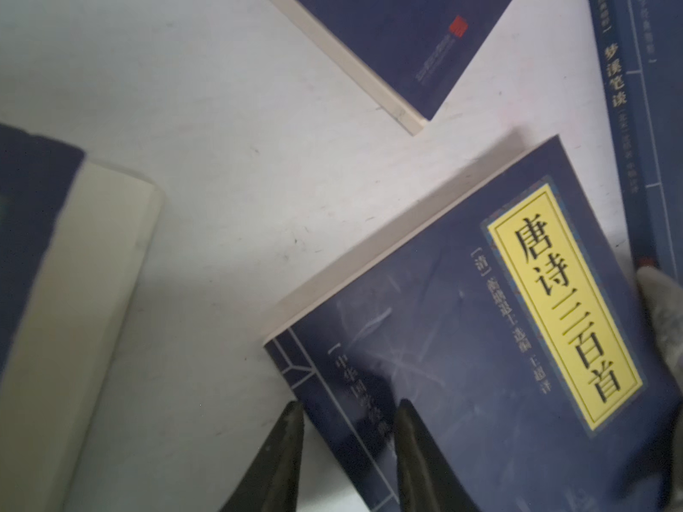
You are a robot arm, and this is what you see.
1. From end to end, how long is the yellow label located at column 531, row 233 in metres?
0.091 m
